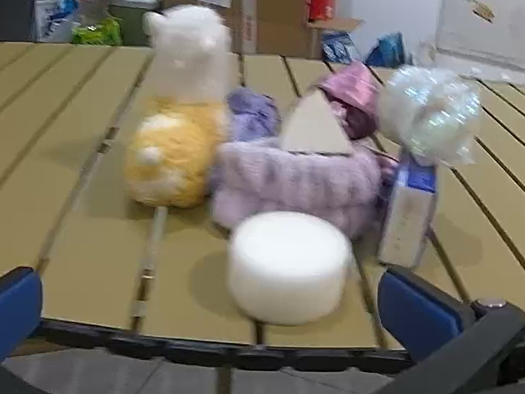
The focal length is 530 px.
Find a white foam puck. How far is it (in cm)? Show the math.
Position in the image: (291, 262)
Edges: (228, 266), (347, 270)
Size in pixels = sqrt((347 - 228)**2 + (270 - 266)**2) = 119 px
True size ~ 6.0 cm
Depth = focal length * true size / size in pixels = 530 * 6.0 / 119 = 26.7 cm
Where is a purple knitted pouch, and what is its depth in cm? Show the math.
Position in the image: (263, 178)
Edges: (221, 181), (377, 193)
Size in pixels = sqrt((377 - 221)**2 + (193 - 181)**2) = 156 px
True size ~ 9.5 cm
Depth = focal length * true size / size in pixels = 530 * 9.5 / 156 = 32.3 cm
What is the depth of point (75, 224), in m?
0.324
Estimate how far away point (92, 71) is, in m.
0.639
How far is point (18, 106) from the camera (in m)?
0.507
